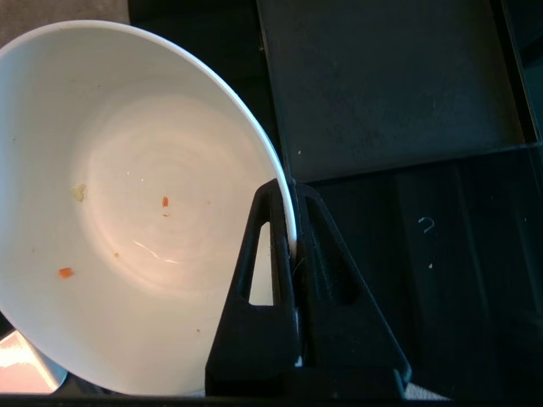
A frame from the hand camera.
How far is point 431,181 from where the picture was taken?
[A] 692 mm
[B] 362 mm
B
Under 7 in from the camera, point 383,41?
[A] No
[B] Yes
A
